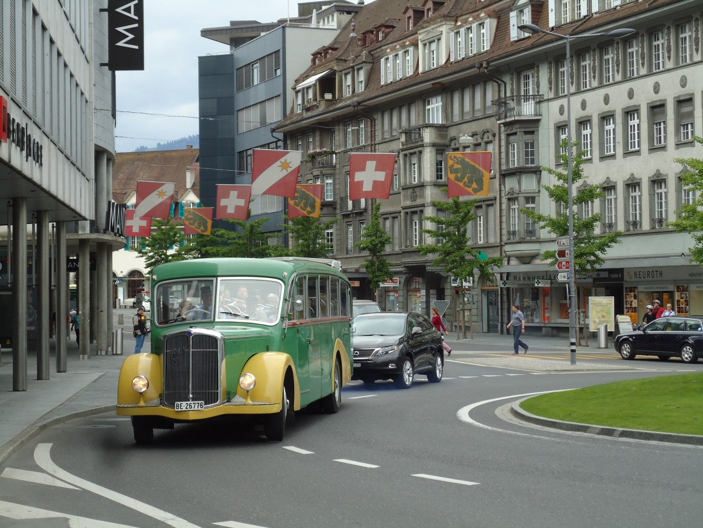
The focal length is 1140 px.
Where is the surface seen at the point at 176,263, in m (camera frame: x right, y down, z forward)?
(-2.40, -0.01, 15.63)

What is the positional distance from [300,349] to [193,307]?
69.5 inches

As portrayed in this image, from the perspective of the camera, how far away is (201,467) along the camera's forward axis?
12250mm

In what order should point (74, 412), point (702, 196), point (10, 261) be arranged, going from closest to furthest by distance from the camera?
point (74, 412) < point (10, 261) < point (702, 196)

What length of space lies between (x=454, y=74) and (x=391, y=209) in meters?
10.8

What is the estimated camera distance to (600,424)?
50.4 feet

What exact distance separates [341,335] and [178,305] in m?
4.82

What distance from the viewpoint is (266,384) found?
46.4ft

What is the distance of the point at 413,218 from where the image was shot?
6612cm

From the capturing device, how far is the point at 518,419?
57.0ft

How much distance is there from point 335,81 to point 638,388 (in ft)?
196

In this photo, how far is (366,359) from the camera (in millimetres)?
23906

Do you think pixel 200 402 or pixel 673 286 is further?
pixel 673 286

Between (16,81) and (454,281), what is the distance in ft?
122

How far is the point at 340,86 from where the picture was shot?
251 ft

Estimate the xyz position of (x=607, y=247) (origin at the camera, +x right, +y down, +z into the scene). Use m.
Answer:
(10.41, -0.65, 46.28)

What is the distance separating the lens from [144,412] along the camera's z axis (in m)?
14.1

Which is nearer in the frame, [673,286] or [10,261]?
[10,261]

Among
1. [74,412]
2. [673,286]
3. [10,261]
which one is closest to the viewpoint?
[74,412]

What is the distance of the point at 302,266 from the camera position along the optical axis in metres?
17.0

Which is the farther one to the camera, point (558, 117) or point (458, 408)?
point (558, 117)

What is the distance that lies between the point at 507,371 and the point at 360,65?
1798 inches

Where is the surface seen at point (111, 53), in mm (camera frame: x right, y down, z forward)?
(-6959, -6092, 33062)
